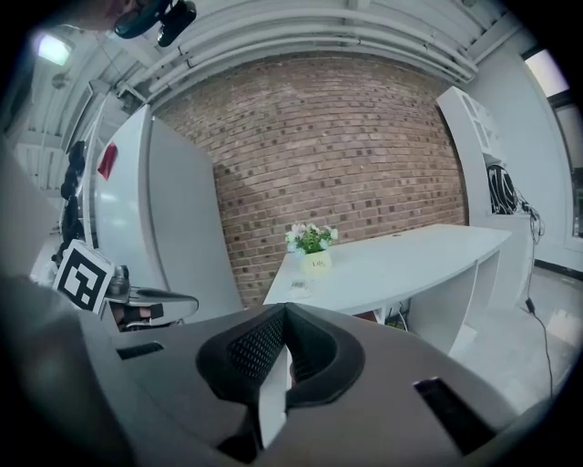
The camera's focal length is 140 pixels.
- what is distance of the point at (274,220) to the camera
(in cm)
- 85.7 centimeters
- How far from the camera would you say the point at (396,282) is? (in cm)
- 30.1 centimeters
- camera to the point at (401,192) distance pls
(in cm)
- 77.7 centimeters
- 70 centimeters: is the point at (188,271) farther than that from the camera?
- no
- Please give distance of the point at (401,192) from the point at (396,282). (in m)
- 0.789 meters
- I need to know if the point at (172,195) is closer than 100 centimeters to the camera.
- yes
